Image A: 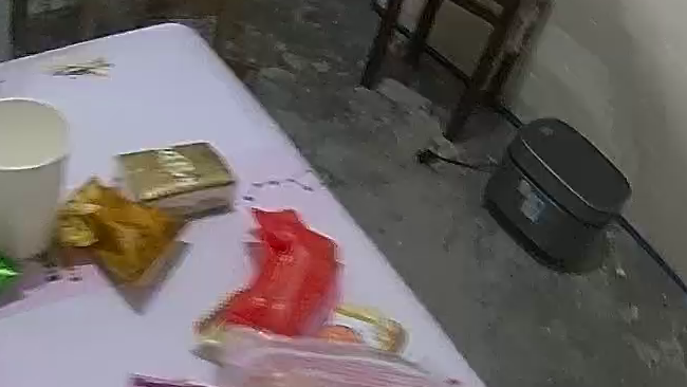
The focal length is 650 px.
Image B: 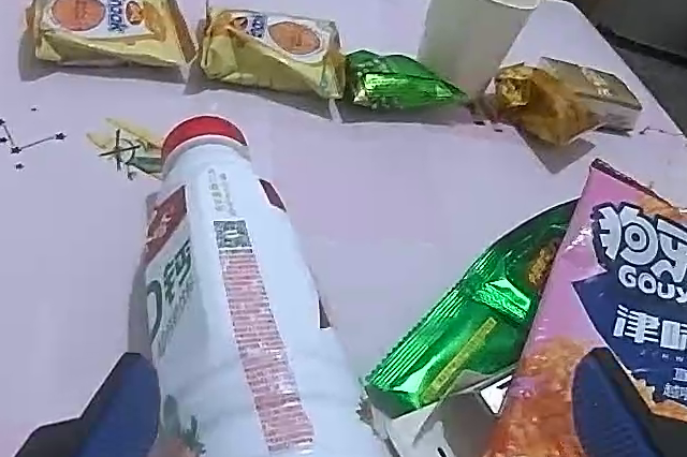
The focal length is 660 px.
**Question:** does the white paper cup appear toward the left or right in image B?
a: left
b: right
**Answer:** b

